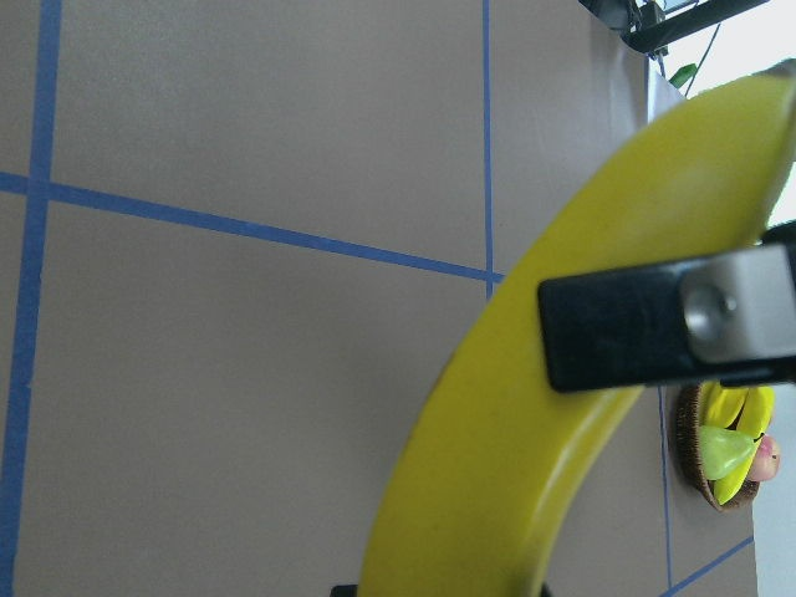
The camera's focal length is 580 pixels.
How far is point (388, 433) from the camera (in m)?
0.466
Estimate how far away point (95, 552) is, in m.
0.310
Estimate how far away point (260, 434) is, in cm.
38.6
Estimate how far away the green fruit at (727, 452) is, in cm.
85.8
